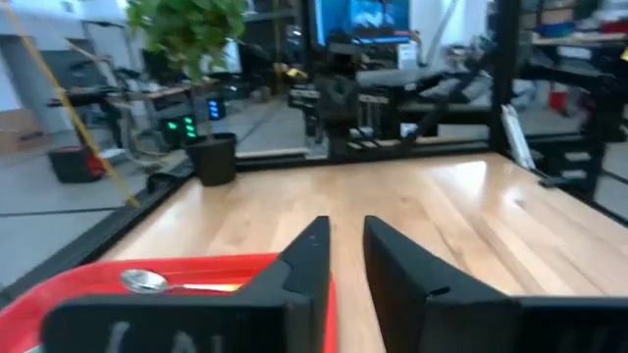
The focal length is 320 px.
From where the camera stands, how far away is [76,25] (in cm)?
460.8

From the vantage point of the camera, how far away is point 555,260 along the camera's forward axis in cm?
36.2

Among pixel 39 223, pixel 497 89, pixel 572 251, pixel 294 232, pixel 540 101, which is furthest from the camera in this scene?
pixel 540 101

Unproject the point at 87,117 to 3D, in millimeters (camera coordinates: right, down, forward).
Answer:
(-3346, -917, 4608)

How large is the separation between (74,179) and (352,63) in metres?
4.443

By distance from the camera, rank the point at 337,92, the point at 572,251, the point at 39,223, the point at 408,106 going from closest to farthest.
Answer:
1. the point at 572,251
2. the point at 337,92
3. the point at 408,106
4. the point at 39,223

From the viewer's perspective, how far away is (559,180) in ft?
1.798

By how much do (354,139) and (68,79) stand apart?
494.5 cm

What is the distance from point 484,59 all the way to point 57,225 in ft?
10.997

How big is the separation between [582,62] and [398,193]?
0.589 meters

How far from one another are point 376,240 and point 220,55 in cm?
66.5

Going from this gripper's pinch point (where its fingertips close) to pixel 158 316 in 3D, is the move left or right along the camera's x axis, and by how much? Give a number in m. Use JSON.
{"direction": "left", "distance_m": 0.028}

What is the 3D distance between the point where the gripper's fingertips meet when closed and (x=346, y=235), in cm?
36.1

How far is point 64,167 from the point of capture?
379.5cm

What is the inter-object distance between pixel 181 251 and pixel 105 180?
405.7 centimetres

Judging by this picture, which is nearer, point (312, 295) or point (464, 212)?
point (312, 295)

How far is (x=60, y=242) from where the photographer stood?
2.409 meters

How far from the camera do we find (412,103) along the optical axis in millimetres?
1004

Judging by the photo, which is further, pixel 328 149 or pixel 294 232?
pixel 328 149

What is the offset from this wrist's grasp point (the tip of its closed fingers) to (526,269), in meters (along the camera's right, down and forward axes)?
(0.225, 0.081, 0.244)

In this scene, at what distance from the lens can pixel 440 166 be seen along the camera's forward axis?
2.240 feet

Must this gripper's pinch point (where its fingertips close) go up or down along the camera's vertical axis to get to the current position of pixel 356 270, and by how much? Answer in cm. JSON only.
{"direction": "down", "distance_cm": 9.0}

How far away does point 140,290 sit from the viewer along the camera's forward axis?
0.366m

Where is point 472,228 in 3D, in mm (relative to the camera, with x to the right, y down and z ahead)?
(217, 69, 442)

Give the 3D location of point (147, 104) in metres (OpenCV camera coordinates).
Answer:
(-2.517, -1.124, 4.714)

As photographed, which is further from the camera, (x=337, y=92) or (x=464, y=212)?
(x=337, y=92)

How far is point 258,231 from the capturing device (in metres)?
0.499
